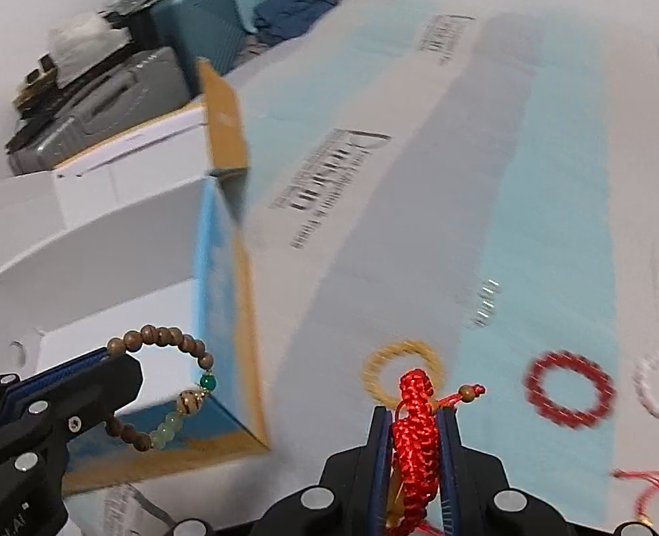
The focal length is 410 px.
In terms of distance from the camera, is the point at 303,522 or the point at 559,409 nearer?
the point at 303,522

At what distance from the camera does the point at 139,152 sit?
23.27 inches

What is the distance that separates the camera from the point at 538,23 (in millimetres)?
833

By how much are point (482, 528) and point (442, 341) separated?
0.29m

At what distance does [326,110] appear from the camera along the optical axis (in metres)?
0.71

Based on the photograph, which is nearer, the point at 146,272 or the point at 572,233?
the point at 572,233

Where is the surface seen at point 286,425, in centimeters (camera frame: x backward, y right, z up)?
(-32.8, -4.0, -13.0)

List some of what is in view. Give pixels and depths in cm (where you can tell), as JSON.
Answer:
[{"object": "red woven bracelet", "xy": [417, 453]}, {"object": "striped bed", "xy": [541, 219], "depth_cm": 43.0}]

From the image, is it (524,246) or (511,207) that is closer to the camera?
(524,246)

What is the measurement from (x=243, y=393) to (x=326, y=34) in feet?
3.25

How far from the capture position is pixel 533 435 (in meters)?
0.27

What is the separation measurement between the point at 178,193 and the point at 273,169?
0.23 m

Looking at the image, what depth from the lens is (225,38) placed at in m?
1.00

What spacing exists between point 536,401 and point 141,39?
1.17m

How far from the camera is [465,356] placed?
1.096 ft

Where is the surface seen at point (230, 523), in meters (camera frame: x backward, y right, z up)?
(-0.282, -0.091, -0.200)

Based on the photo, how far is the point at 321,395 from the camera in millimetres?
338

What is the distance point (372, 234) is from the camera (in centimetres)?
45.9
